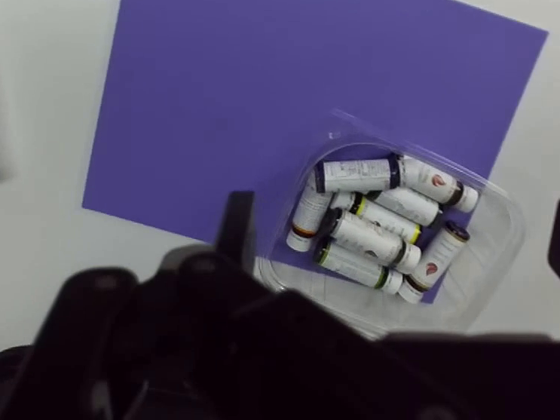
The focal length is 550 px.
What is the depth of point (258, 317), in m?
0.092
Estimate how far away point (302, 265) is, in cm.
49.7
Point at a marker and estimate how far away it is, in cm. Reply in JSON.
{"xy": [335, 259], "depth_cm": 47.0}
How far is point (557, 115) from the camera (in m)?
0.454
